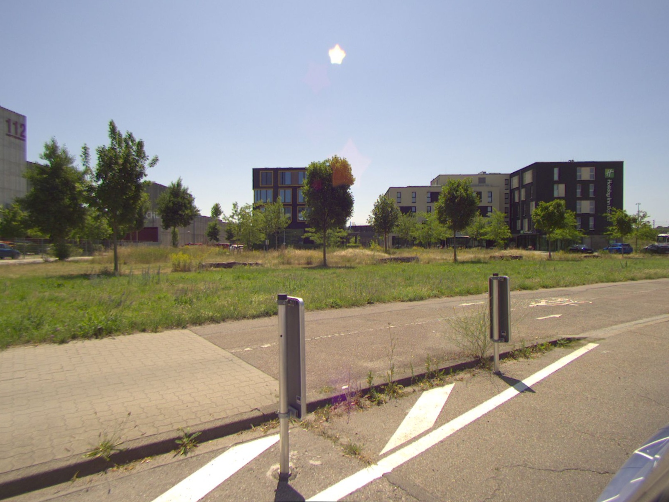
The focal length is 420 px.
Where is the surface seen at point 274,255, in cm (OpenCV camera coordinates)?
(-455, 36, 3096)

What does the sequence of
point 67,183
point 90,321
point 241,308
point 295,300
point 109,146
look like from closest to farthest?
point 90,321, point 241,308, point 295,300, point 109,146, point 67,183

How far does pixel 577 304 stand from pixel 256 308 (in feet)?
24.3

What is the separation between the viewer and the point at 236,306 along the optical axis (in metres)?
8.19

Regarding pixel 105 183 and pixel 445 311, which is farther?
pixel 105 183

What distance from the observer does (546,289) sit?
42.1 ft

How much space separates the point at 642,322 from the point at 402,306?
450 centimetres

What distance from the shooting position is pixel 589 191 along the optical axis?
7912 cm

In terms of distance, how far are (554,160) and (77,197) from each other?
3209 inches

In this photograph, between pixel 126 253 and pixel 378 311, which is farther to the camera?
pixel 126 253

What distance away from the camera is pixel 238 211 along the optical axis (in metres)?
42.2

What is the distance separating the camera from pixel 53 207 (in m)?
29.8

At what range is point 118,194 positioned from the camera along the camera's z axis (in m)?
20.8

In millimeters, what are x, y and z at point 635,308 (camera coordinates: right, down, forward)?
(6689, 1239, 9598)

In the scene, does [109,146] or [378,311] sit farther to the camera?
[109,146]

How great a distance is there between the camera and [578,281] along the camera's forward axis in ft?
49.3

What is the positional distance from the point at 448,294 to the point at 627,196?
279 ft

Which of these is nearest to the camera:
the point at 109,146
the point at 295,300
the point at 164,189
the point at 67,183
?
the point at 295,300

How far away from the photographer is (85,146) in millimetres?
18861

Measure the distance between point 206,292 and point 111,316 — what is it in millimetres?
3657

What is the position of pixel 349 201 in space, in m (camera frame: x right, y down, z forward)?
(0.94, -3.00, 26.40)

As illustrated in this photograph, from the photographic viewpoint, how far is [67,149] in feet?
104

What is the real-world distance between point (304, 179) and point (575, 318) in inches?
838
